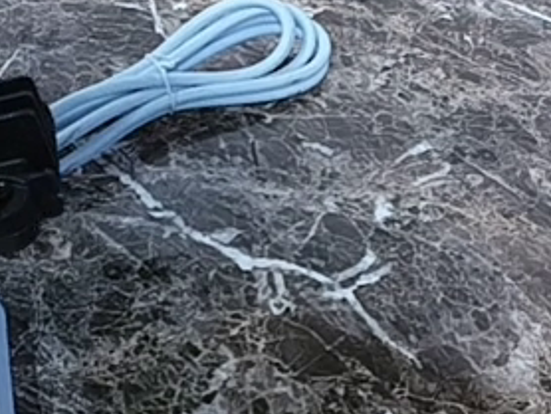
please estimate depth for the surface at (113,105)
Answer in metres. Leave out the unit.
0.321
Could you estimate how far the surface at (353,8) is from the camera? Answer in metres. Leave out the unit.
0.404
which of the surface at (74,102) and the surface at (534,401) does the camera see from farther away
surface at (74,102)
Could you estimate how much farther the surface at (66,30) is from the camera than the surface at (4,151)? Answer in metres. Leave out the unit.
0.275
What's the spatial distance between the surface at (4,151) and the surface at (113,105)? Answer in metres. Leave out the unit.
0.212
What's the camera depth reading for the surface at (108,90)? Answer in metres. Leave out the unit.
0.324
